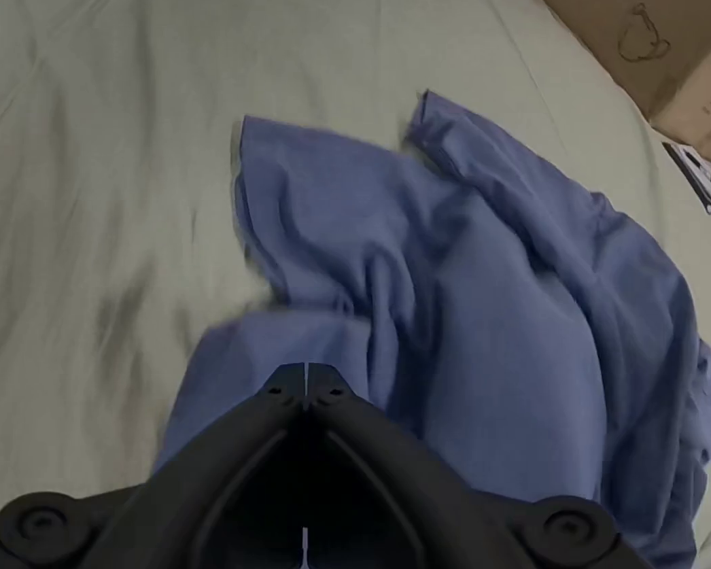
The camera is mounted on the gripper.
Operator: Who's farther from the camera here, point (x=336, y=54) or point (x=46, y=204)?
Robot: Point (x=336, y=54)
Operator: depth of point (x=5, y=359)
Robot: 13 centimetres
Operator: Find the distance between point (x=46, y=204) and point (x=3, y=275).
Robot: 5 centimetres
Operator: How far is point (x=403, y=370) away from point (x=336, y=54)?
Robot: 27 centimetres
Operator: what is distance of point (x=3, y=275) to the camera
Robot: 14 centimetres
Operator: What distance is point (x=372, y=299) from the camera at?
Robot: 19 centimetres
